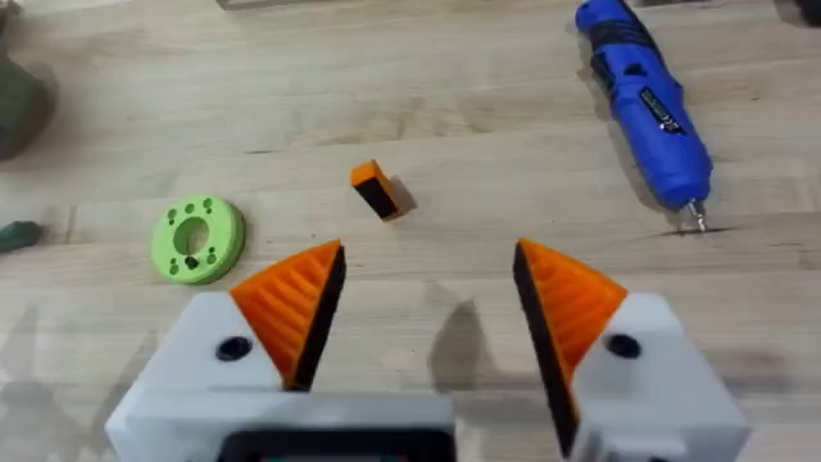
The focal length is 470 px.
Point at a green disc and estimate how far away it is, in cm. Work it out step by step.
Location: (196, 238)
Edges: (152, 239), (246, 239)
Apparent size = 246 - 152 = 94 px
True size: about 9.4 cm
Distance = focal length * true size / apparent size = 470 * 9.4 / 94 = 47.0 cm
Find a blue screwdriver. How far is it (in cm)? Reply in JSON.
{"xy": [644, 103], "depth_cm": 37.2}
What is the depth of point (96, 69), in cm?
56.6
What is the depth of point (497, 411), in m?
0.36
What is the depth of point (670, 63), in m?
0.42
